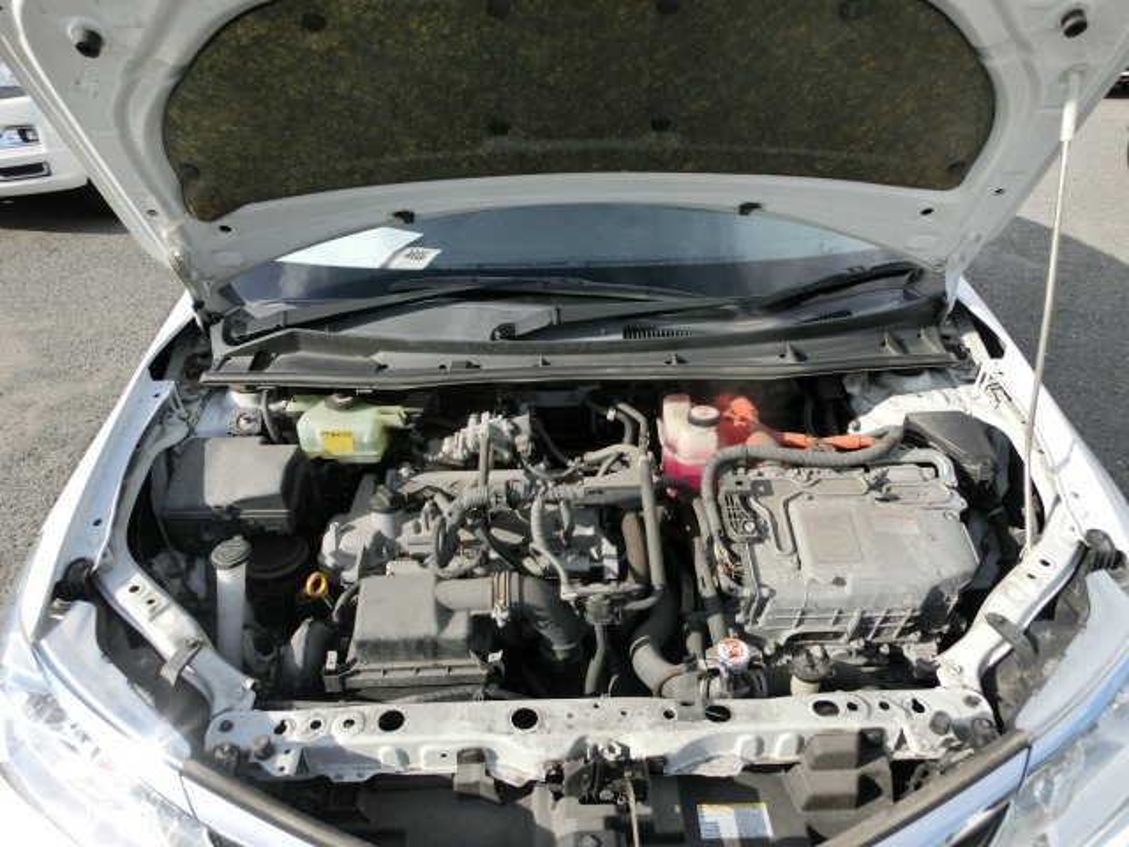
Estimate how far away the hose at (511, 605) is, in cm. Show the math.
Endpoints: (437, 581), (578, 647)
Real span: about 20.7 cm
Span in pixels = sqrt((578 - 437)^2 + (647 - 581)^2) = 156 px
Focal length: about 780 px
Distance from the camera = focal length * real span / span in pixels = 780 * 20.7 / 156 = 103.5 cm
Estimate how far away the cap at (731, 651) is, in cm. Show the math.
Endpoints: (714, 654), (754, 654)
Real span: about 4.7 cm
Span in pixels = 754 - 714 = 40 px
Distance from the camera = focal length * real span / span in pixels = 780 * 4.7 / 40 = 91.7 cm
